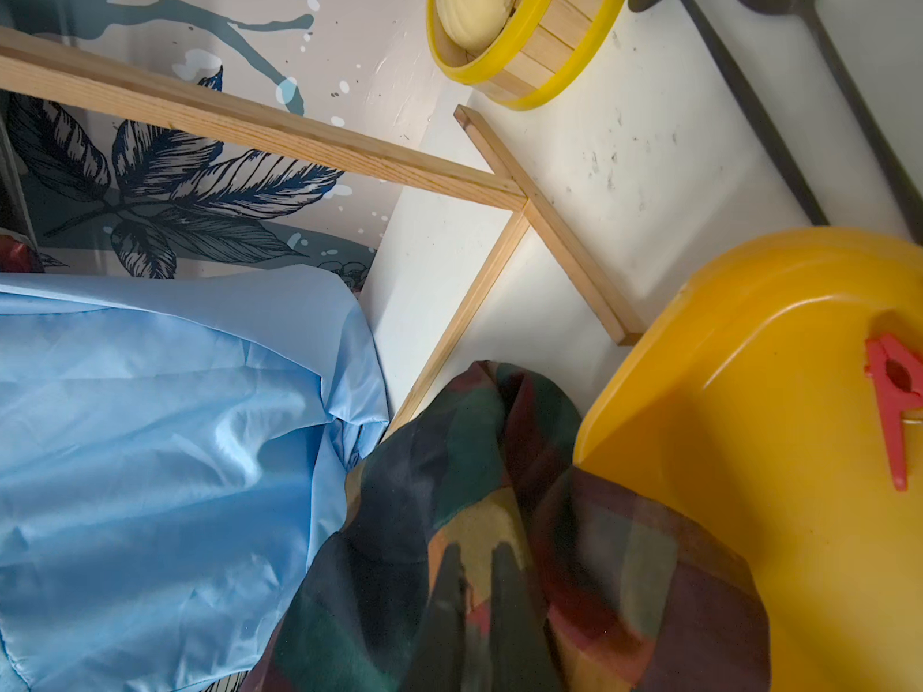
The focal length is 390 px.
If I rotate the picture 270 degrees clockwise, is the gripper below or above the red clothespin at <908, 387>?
Below.
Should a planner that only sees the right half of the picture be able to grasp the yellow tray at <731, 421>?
Yes.
